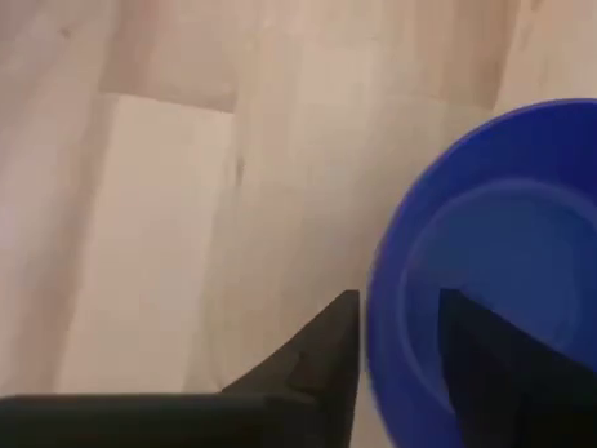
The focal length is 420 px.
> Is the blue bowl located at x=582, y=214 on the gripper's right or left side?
Right.
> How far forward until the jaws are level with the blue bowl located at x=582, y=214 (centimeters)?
4.0 centimeters.
